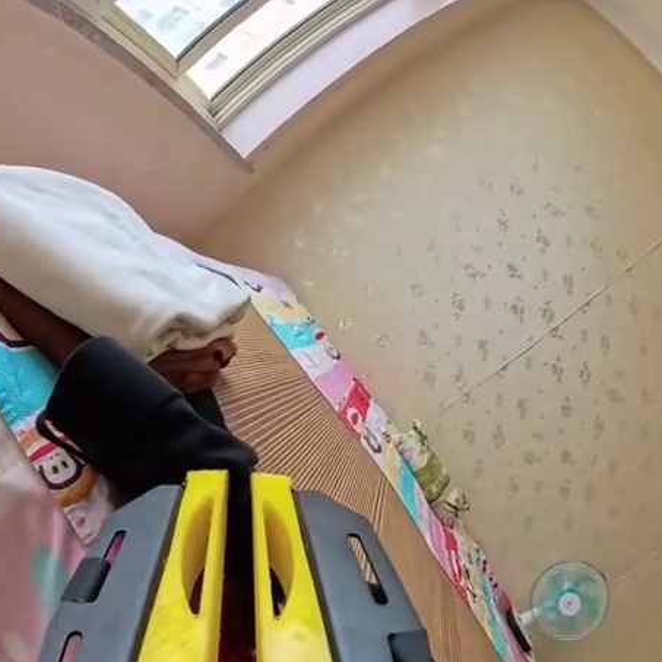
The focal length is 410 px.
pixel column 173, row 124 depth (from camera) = 1.24m
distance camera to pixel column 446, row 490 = 1.51m
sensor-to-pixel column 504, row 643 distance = 1.05m
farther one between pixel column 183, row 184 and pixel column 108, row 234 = Pixel column 183, row 184
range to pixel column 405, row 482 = 1.26m
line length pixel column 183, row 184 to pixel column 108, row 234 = 1.28m
